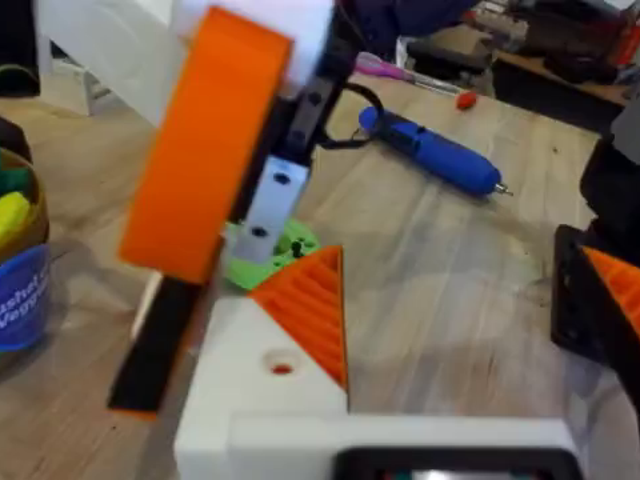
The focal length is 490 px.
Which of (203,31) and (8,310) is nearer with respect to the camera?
(203,31)

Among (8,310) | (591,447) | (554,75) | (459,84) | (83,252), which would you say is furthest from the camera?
(554,75)

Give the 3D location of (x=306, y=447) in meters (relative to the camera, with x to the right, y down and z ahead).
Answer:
(-0.002, 0.036, 0.084)

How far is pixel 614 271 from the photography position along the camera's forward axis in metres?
0.147

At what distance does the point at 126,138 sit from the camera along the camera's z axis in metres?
0.540

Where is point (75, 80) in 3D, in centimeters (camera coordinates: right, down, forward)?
(-26.2, -17.1, 53.8)

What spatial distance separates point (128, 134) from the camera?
1.797 feet

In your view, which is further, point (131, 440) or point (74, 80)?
point (74, 80)

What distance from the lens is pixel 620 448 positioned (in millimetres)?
331

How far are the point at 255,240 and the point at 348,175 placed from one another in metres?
0.344

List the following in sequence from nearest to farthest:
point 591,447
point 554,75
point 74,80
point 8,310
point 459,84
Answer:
point 8,310 < point 591,447 < point 74,80 < point 459,84 < point 554,75

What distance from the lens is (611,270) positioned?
148 mm

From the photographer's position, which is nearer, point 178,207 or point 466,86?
point 178,207

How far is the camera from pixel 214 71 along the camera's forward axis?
0.103 m

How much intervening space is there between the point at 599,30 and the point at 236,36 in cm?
222.3

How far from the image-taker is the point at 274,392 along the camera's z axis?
99 mm

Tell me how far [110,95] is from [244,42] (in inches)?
21.57

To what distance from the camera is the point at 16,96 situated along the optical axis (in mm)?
277

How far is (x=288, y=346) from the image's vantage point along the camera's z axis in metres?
0.114

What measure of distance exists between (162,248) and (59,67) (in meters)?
0.524

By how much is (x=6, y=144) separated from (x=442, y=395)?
38.8cm

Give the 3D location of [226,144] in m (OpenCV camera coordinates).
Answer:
(-0.020, -0.020, 0.106)

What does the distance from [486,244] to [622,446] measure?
225 millimetres
